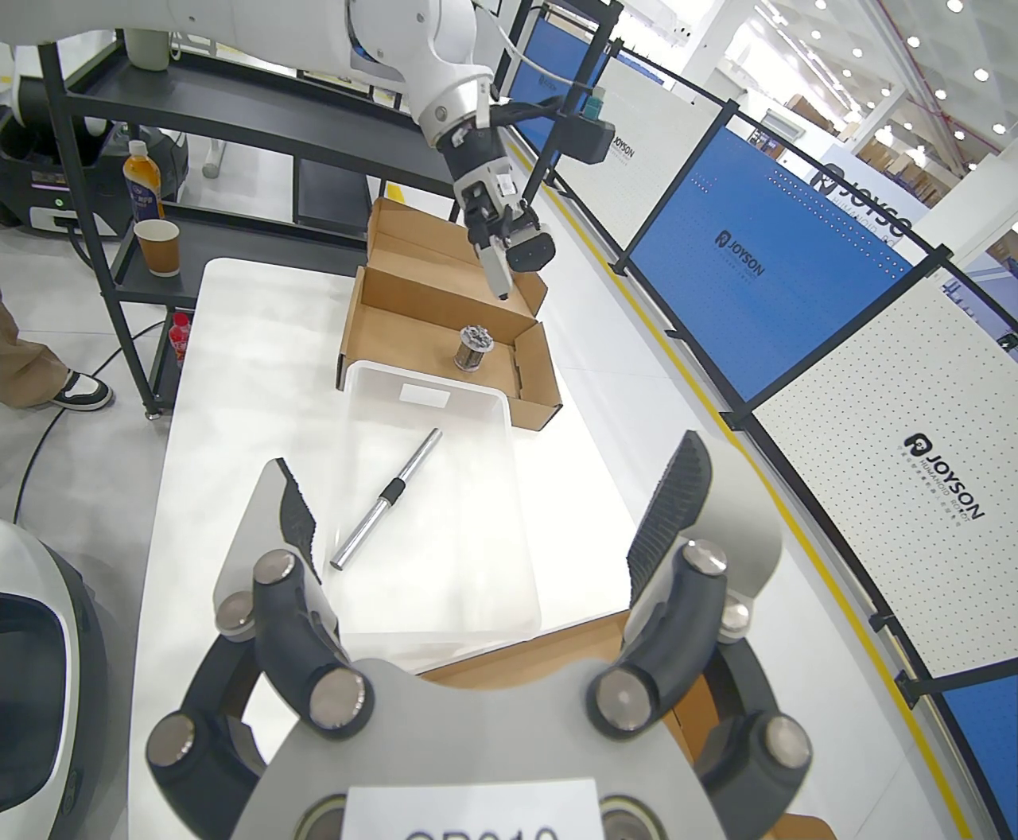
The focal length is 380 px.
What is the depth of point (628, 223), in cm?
247.9
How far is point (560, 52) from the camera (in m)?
2.781
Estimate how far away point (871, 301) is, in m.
1.445
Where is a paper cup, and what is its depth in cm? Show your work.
Location: (157, 235)
Edge pixels: (156, 220), (157, 275)
Span in pixels = sqrt((157 - 156)**2 + (275 - 220)**2) = 55 px
True span ~ 10.3 cm
Depth = focal length * true span / span in pixels = 380 * 10.3 / 55 = 71.2 cm
